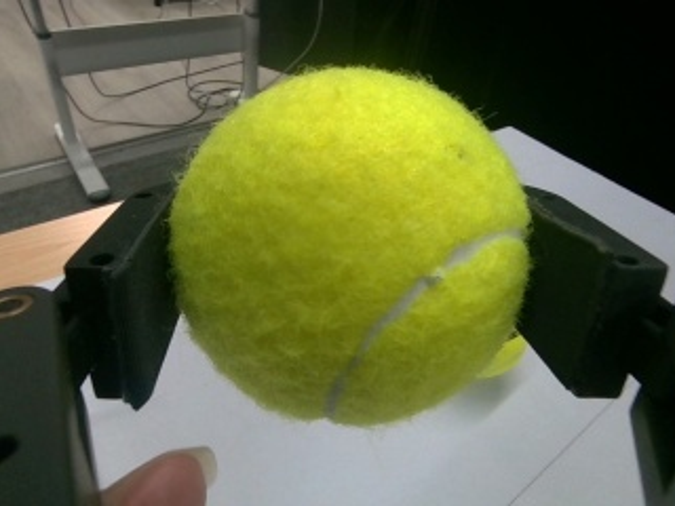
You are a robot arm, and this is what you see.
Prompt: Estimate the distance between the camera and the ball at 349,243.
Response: The ball at 349,243 sits about 2.1 inches away.

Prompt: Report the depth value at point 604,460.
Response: About 11.4 inches from the camera.

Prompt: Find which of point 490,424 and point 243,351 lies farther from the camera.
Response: point 490,424

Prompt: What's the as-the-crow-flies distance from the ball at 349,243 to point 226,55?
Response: About 111.1 inches, straight-line.

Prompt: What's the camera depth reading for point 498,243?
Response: 2.5 inches, roughly.

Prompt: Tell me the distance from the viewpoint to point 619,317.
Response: I'd say 3.0 inches.

